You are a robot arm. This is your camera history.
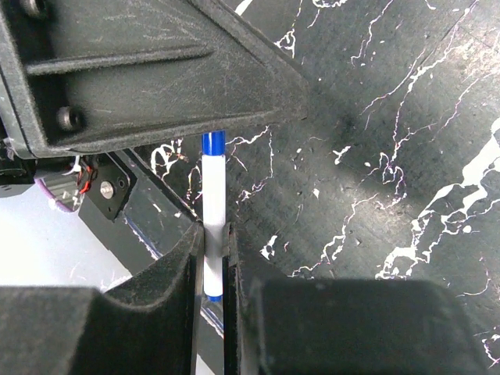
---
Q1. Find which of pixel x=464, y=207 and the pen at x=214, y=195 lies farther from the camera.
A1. pixel x=464, y=207

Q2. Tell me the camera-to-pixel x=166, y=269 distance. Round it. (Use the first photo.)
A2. 4 inches

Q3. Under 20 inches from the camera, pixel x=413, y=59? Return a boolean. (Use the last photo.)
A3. true

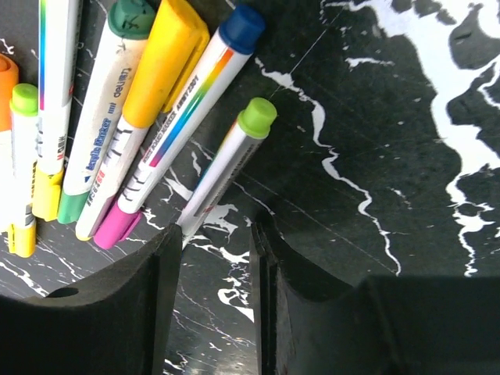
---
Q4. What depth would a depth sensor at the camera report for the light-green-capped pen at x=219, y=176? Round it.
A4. 5 inches

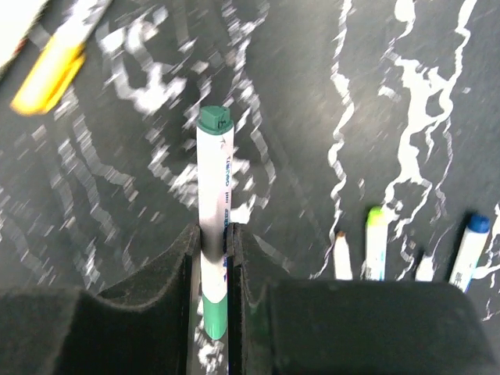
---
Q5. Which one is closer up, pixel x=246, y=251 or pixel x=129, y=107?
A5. pixel x=246, y=251

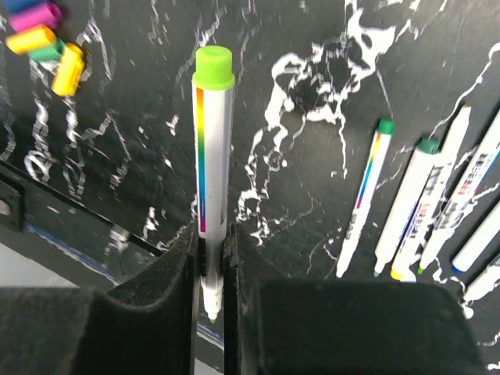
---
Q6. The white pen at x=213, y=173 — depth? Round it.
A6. 4 inches

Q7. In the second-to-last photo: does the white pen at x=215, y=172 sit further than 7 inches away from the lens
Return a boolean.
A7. false

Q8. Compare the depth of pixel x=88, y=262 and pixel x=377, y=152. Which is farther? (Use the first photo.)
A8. pixel x=88, y=262

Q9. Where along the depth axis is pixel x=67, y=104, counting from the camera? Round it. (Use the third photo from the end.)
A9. 5 inches

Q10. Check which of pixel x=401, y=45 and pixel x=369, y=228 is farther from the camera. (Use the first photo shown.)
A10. pixel x=369, y=228

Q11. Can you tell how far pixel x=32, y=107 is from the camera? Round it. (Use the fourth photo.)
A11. 12 inches

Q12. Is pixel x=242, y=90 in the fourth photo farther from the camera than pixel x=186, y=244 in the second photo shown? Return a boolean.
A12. true

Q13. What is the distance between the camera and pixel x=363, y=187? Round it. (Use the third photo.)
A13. 7 inches

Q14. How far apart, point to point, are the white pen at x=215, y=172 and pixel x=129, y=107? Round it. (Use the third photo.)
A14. 3 inches

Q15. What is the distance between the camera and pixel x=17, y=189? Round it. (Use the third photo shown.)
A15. 8 inches

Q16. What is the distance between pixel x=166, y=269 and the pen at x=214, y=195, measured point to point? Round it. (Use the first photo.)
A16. 2 inches

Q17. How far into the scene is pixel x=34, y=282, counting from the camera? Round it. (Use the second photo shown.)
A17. 11 inches

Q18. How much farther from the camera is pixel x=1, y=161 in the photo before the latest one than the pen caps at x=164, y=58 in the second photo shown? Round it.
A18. 4 inches

